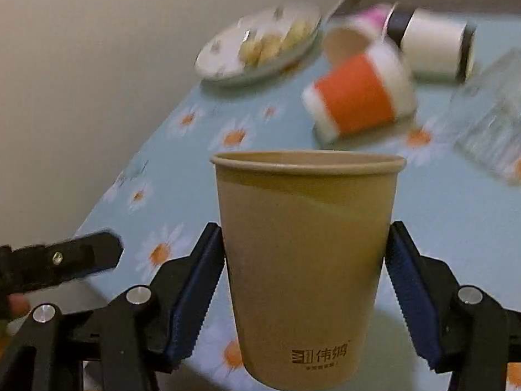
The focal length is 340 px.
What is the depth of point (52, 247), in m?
0.140
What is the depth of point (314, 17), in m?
0.486
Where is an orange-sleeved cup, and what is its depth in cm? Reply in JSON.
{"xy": [366, 92], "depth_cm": 28.7}
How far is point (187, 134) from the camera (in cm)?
43.0
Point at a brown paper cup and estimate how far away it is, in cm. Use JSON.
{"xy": [304, 219], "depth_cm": 9.1}
